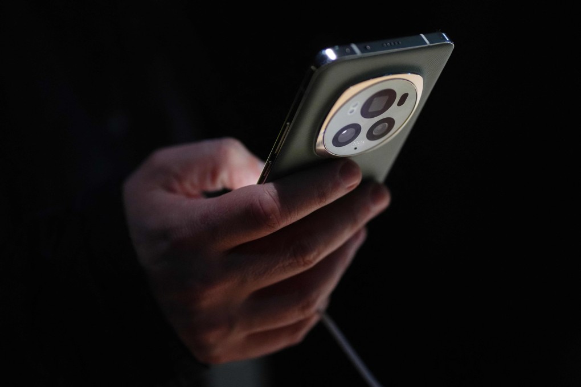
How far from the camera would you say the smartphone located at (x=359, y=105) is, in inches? Depth: 9.9 in.
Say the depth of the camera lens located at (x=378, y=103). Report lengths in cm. 25.5 cm.
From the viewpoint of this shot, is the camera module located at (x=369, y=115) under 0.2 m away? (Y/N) N.
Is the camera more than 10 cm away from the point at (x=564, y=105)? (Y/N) Y.
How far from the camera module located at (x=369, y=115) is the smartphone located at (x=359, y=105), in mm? Best guess: 12 mm.
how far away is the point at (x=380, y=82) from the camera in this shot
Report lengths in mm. Maybe 244 mm.
